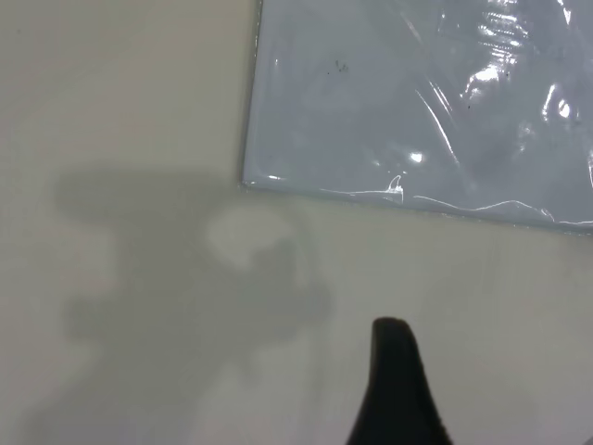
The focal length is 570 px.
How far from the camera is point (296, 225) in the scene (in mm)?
361

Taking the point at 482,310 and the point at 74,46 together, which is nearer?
the point at 74,46

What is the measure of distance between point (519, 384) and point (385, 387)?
0.345m

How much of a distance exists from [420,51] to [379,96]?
4.1 cm

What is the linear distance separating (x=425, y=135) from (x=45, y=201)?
0.780ft

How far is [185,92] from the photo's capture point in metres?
0.343

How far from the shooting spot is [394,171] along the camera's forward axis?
1.230 feet

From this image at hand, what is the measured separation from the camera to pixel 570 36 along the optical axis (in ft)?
1.306

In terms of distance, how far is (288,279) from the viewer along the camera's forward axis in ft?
1.184

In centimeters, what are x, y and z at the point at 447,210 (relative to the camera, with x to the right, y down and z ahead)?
(9.7, -1.2, 38.4)

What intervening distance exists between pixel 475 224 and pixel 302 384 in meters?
0.159

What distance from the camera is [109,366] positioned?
13.17 inches

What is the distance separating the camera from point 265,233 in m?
0.357

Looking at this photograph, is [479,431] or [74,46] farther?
[479,431]

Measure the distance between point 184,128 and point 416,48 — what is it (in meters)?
0.160

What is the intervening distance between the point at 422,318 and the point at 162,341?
17.0 centimetres

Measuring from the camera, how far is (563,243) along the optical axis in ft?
1.330

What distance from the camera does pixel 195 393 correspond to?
13.67 inches

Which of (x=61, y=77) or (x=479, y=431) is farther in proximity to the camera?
(x=479, y=431)

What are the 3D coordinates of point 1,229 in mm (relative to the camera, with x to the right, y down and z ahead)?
(-168, 0, 319)

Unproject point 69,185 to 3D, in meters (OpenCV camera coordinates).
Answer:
(-0.133, -0.025, 0.327)
